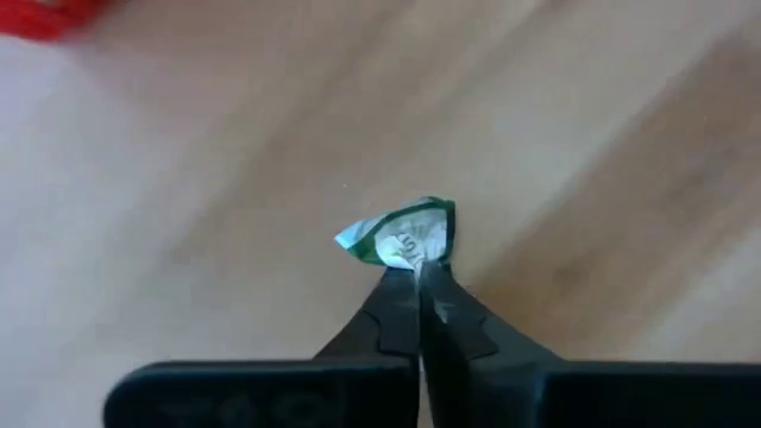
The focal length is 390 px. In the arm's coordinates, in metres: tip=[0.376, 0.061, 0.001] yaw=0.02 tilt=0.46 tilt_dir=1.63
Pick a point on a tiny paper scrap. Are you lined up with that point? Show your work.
Tiny paper scrap: at (406, 238)
Spot straight below the gripper: (418, 284)
Offset right in the picture ≈ -0.004 m
Offset up in the picture ≈ 0.013 m
Picture right, in the arm's axes = (cos(yaw), sin(yaw)) = (cos(0.02), sin(0.02)) = (1.000, 0.020)
Picture up, in the arm's axes = (-sin(yaw), cos(yaw)) = (-0.020, 1.000)
Move = offset right × picture right + offset up × picture up = -0.004 × (1.000, 0.020) + 0.013 × (-0.020, 1.000) = (-0.004, 0.013) m
Goal = tip + move = (0.376, 0.061) + (-0.004, 0.013) = (0.372, 0.074) m
Length of the move = √((-0.004)² + 0.013²) = 0.014 m
Lined up (within 0.02 m)? 0.014 < 0.02, so yes
